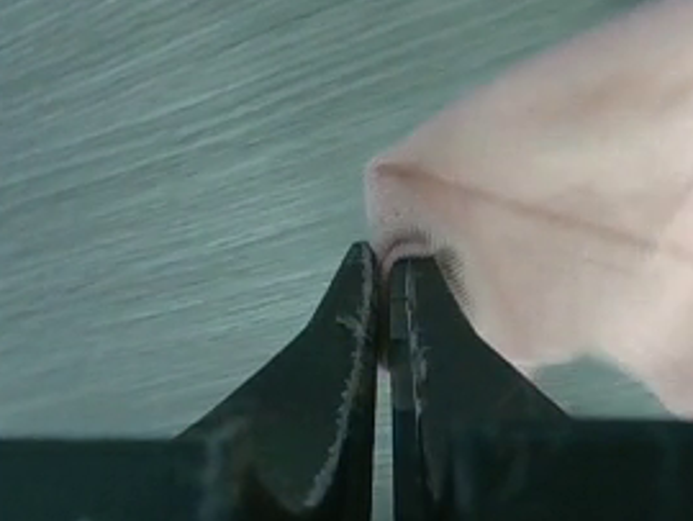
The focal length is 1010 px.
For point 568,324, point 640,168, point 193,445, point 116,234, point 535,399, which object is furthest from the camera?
point 116,234

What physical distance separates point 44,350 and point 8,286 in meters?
0.027

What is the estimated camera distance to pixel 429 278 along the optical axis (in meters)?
0.130

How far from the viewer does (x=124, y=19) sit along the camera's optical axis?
281mm

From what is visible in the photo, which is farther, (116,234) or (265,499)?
(116,234)

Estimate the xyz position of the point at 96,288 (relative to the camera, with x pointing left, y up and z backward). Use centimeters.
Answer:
(8.2, -0.8, -34.1)

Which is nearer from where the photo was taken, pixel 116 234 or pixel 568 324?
pixel 568 324

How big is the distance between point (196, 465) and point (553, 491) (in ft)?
0.039

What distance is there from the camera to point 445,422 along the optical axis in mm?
84

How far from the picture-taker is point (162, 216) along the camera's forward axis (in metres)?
0.314

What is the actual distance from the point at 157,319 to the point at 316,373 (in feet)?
0.812

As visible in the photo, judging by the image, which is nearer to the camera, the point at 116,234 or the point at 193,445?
the point at 193,445

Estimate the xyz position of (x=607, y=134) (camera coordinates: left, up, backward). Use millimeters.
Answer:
(-60, 29, -228)

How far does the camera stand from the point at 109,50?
0.947ft

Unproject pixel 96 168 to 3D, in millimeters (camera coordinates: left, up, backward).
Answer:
(76, 29, -313)

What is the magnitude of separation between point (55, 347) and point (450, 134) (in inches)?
7.47

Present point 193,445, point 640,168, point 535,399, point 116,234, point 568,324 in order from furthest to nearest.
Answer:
point 116,234 → point 568,324 → point 640,168 → point 535,399 → point 193,445

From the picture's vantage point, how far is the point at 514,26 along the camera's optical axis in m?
0.241

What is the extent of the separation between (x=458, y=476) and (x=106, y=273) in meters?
0.307

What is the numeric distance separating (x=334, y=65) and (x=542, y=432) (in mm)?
238

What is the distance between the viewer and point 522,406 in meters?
0.087

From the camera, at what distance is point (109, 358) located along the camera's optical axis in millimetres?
356

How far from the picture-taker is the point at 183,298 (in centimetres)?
33.0
